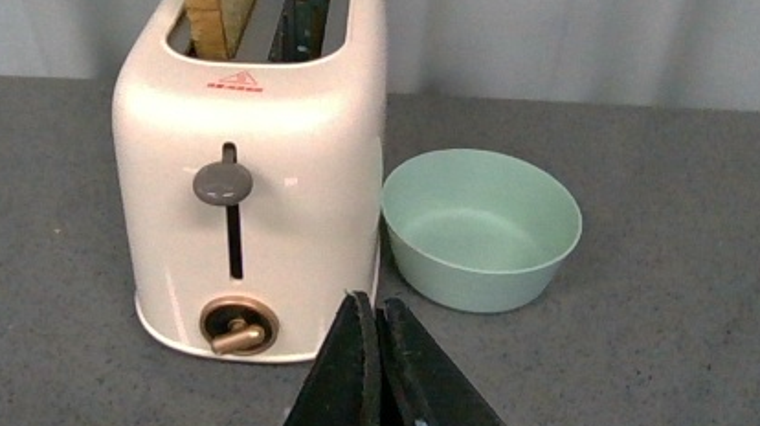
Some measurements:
the cream toaster at (x=248, y=156) aperture needed: 11.9 cm
